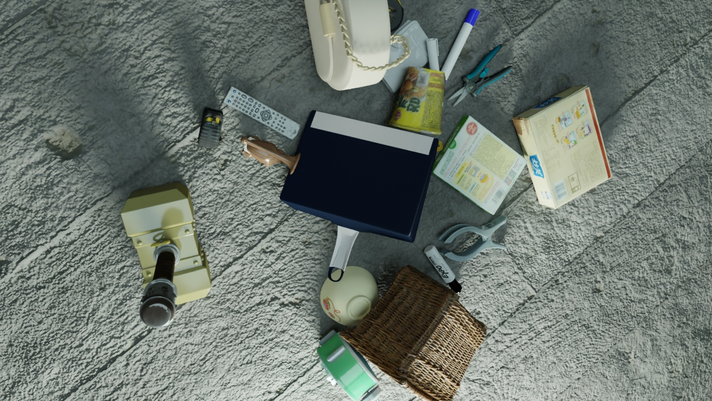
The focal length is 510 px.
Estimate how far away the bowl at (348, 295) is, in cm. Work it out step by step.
Edges: (348, 265), (348, 326)
Physical size across the view ≈ 11.6 cm
Apparent size = 326 - 265 = 61 px
Depth = focal length × physical size / apparent size = 510 × 11.6 / 61 = 97.0 cm
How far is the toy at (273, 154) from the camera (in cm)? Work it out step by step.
Edges: (240, 141), (297, 163)
Physical size across the view ≈ 10.5 cm
Apparent size = √((297 - 240)² + (163 - 141)²) = 61 px
Depth = focal length × physical size / apparent size = 510 × 10.5 / 61 = 87.8 cm
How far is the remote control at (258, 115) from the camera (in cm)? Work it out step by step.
Edges: (226, 94), (298, 132)
Physical size across the view ≈ 14.0 cm
Apparent size = √((298 - 226)² + (132 - 94)²) = 81 px
Depth = focal length × physical size / apparent size = 510 × 14.0 / 81 = 88.1 cm
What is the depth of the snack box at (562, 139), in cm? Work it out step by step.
Edges: (548, 98), (580, 195)
Physical size across the view ≈ 21.0 cm
Apparent size = √((580 - 548)² + (195 - 98)²) = 102 px
Depth = focal length × physical size / apparent size = 510 × 21.0 / 102 = 105.0 cm
